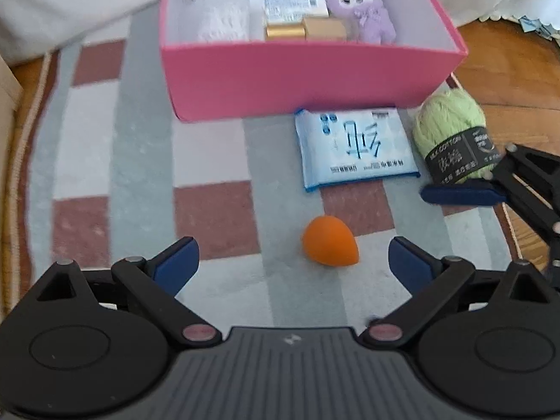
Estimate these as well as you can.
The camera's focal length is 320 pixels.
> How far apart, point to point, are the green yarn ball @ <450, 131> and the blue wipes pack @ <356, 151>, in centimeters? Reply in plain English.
The direct distance between the green yarn ball @ <450, 131> and the blue wipes pack @ <356, 151> works out to 9.7 cm.
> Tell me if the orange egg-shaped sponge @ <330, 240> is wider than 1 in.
yes
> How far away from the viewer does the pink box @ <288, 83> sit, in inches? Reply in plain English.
From where the picture was taken, the pink box @ <288, 83> is about 10.7 in away.
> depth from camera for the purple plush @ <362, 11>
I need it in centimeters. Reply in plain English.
Measured from the camera, the purple plush @ <362, 11> is 35.6 cm away.
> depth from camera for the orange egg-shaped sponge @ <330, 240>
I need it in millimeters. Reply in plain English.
Looking through the camera, the orange egg-shaped sponge @ <330, 240> is about 249 mm away.
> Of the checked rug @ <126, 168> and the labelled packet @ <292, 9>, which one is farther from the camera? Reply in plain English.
Between the checked rug @ <126, 168> and the labelled packet @ <292, 9>, the one that lies farther from the camera is the labelled packet.
